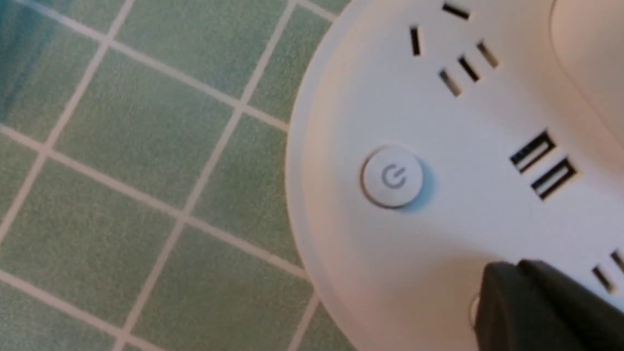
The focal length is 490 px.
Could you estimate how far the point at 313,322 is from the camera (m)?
0.145 m
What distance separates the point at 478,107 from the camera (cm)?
12.0 cm
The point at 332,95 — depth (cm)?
12.1 cm
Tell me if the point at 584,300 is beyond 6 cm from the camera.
yes
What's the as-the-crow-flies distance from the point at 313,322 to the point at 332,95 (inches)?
2.7 in
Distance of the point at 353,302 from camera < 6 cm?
no
